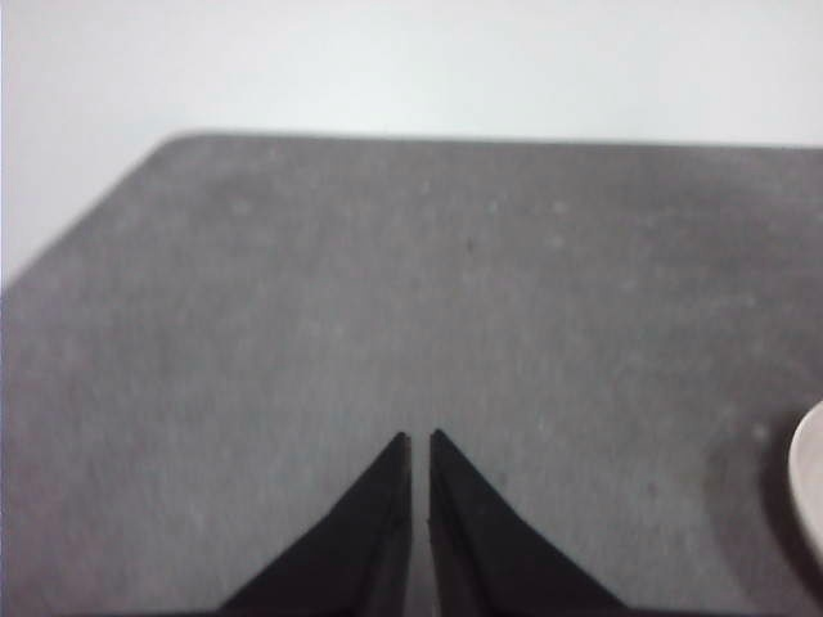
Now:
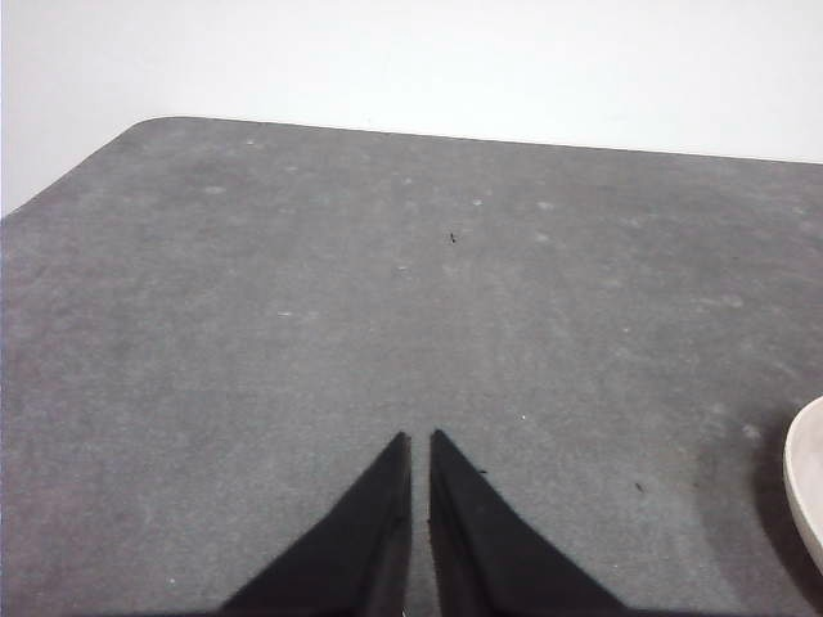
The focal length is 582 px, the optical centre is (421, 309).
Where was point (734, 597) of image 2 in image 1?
[740, 592]
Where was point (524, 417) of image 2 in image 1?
[541, 423]
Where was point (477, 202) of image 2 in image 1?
[494, 207]
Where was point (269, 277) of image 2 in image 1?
[297, 292]
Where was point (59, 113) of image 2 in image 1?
[91, 134]
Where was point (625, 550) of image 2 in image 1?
[637, 550]
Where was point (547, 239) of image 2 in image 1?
[562, 243]
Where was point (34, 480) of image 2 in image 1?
[95, 495]
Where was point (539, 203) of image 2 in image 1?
[555, 205]
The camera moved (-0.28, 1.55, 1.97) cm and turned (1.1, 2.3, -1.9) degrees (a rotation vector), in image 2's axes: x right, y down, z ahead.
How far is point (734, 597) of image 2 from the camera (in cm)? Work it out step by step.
In image 1: (740, 592)
Lens distortion: small
With the camera's turn undone = (740, 592) rotated by (-1.1, -2.3, 1.9) degrees = (704, 610)
Disparity in x = 704 − 734 = -30 px
Pixels from centre = 704 − 421 = 283 px
Depth = (focal length × move right − pixels from centre × move ahead) / disparity = (582 × (-0.28) − 283 × 1.97) / (-30) = (-162.96 − 557.51) / (-30) = -720.47 / (-30) = 24.0 cm
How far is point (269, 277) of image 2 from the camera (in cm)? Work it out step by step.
In image 1: (297, 292)
Lens distortion: small
With the camera's turn undone = (297, 292) rotated by (-1.1, -2.3, 1.9) degrees = (273, 299)
Disparity in y = 299 − 277 = 22 px
Pixels from centre = 299 − 309 = -10 px
Depth = (focal length × move down − pixels from centre × move ahead) / disparity = (582 × 1.55 − (-10) × 1.97) / 22 = (902.1 − (-19.7)) / 22 = 921.8 / 22 = 41.9 cm
